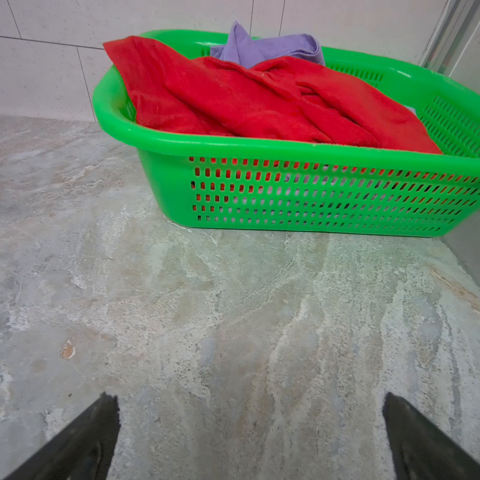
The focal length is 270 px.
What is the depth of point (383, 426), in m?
0.164
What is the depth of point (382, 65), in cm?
35.1
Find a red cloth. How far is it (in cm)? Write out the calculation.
Position in the image: (288, 99)
Endpoints: (123, 80), (417, 118)
Size in the image = sqrt((417 - 123)**2 + (118 - 80)**2) = 296 px
True size ~ 28.8 cm
Distance = focal length * true size / size in the image = 270 * 28.8 / 296 = 26.3 cm
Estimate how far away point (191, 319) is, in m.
0.195
